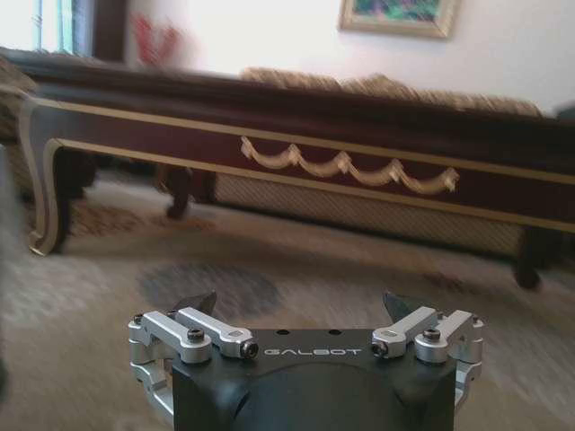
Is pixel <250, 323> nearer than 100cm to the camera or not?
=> Yep
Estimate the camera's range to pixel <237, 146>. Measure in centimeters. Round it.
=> 81cm.
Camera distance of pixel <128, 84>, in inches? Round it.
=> Roughly 32in from the viewpoint.
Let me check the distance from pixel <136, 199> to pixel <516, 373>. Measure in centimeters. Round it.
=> The distance is about 185cm.
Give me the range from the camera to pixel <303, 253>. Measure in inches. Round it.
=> Around 58in.
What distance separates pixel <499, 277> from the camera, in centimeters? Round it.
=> Roughly 158cm.
